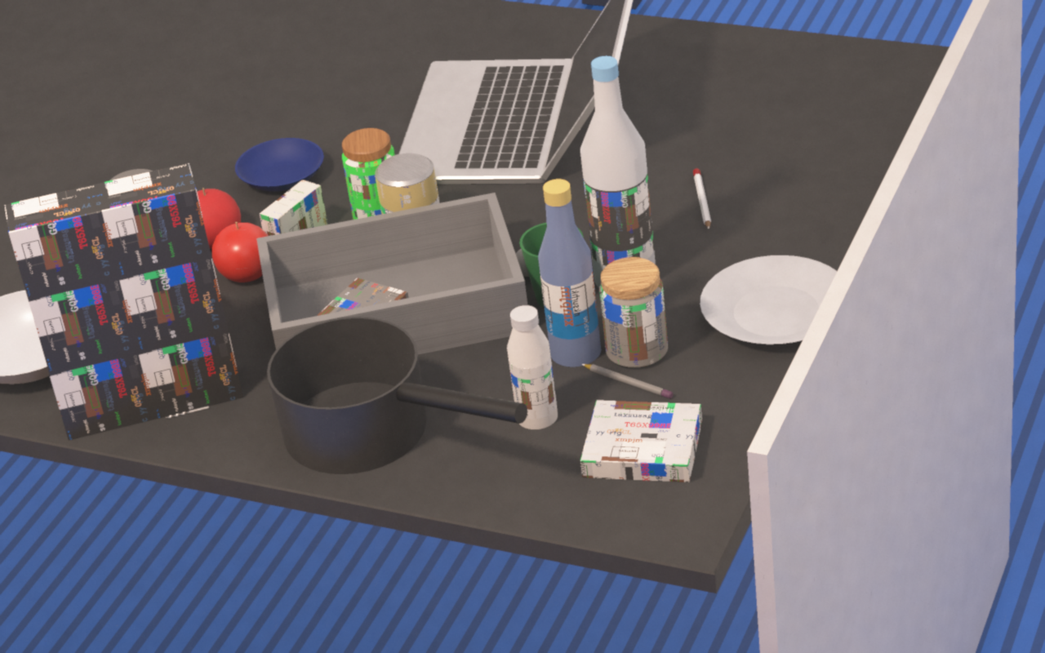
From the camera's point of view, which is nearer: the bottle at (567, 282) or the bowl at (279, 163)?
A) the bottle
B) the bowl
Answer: A
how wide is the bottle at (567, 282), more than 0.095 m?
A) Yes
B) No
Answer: B
